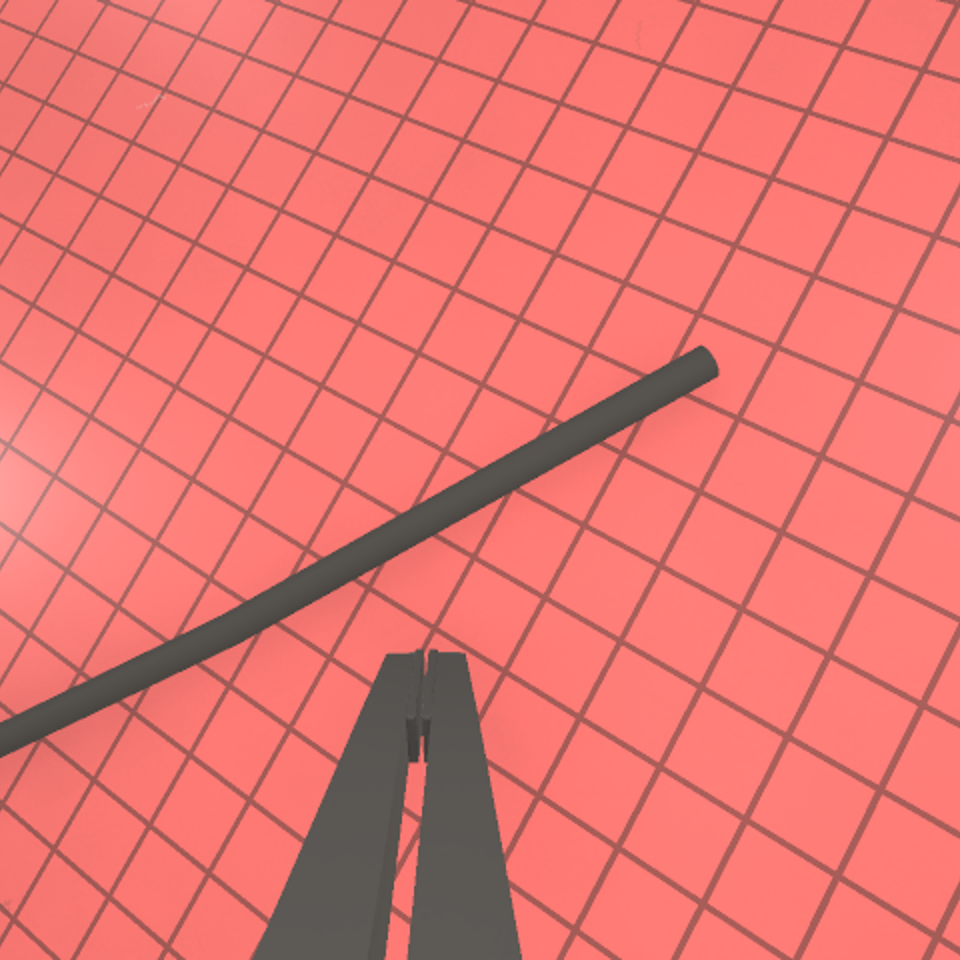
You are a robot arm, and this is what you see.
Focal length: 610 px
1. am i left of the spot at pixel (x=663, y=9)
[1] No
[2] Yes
[2] Yes
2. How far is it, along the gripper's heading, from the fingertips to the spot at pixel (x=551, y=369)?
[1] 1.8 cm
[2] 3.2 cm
[2] 3.2 cm
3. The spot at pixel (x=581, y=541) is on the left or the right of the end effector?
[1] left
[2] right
[2] right
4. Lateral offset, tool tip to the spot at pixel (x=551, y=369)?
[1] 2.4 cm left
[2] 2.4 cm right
[2] 2.4 cm right
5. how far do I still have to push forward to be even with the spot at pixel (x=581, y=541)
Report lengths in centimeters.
1.3 cm
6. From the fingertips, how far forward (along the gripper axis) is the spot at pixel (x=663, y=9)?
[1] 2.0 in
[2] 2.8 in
[2] 2.8 in
